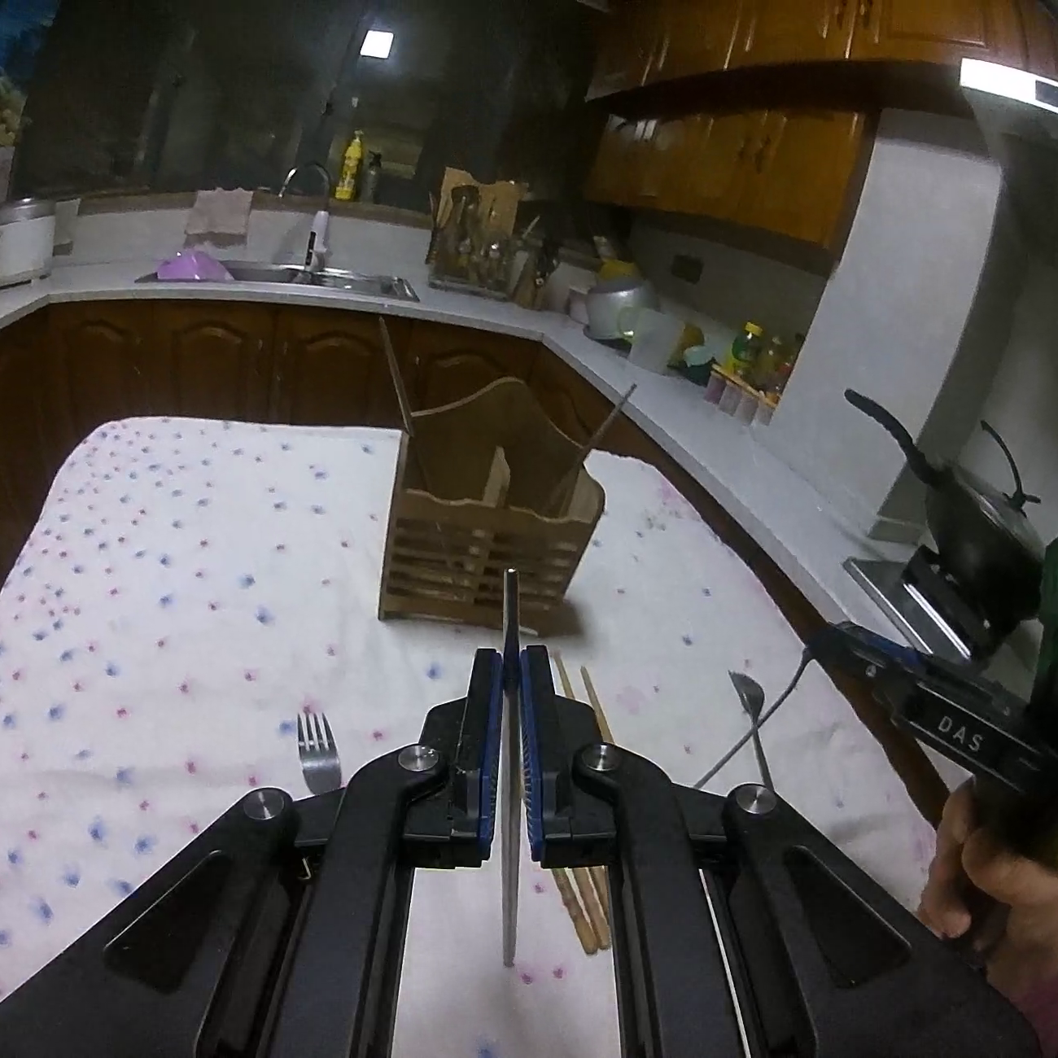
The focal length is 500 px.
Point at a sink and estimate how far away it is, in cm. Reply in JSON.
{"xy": [302, 272], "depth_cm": 134.9}
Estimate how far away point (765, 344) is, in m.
1.17
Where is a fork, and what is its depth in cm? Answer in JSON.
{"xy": [317, 745], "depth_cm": 27.2}
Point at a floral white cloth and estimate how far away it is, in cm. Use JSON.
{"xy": [163, 587], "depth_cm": 32.6}
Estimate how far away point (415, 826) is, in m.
0.06
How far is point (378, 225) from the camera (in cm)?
144.1
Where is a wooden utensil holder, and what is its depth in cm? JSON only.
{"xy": [489, 536], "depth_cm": 34.9}
